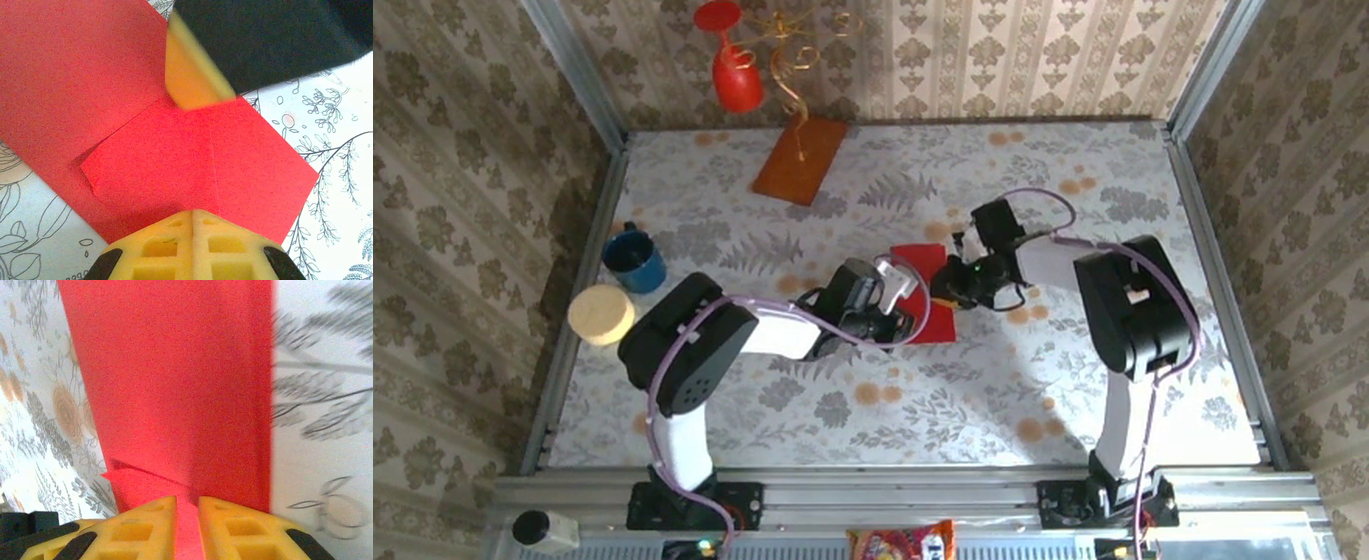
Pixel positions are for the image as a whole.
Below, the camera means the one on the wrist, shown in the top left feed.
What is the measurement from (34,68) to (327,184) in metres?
0.159

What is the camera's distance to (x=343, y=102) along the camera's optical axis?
156 mm

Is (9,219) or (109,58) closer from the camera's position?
(9,219)

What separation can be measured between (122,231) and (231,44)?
0.254 ft

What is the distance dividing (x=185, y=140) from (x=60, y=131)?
0.175ft

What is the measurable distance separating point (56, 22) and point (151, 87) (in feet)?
0.177

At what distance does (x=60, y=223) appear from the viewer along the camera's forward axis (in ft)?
0.272

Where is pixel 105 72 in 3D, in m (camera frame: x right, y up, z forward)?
(-0.039, 0.032, 0.106)

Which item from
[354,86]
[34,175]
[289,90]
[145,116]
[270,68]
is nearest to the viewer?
[270,68]

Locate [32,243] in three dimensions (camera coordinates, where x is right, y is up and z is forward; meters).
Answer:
(-0.055, -0.036, 0.078)

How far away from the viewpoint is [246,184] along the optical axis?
111mm

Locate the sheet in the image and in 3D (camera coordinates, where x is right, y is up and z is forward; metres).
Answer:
(192, 163), at (0.002, -0.011, 0.105)

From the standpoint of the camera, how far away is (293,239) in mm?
111

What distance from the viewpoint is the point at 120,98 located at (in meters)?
0.104

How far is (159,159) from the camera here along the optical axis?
0.101 meters

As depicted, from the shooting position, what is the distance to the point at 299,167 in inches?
4.94

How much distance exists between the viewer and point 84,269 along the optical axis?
0.081 meters

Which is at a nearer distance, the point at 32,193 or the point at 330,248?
the point at 32,193
